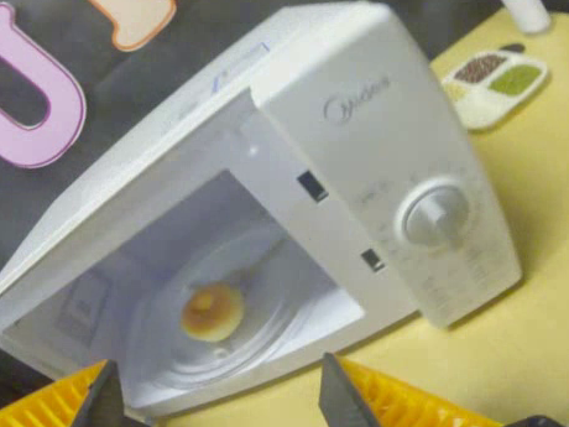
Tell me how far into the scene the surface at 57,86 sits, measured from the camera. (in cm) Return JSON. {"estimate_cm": 52.5}
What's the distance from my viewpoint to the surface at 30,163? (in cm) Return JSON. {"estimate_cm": 57.8}
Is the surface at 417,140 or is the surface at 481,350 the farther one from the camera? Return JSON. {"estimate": "surface at 481,350"}
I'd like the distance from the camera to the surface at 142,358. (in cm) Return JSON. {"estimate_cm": 38.7}
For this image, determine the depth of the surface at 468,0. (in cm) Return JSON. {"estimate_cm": 54.7}
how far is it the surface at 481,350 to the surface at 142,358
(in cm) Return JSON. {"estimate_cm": 33.3}
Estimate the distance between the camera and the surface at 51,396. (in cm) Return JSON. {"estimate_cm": 10.3}
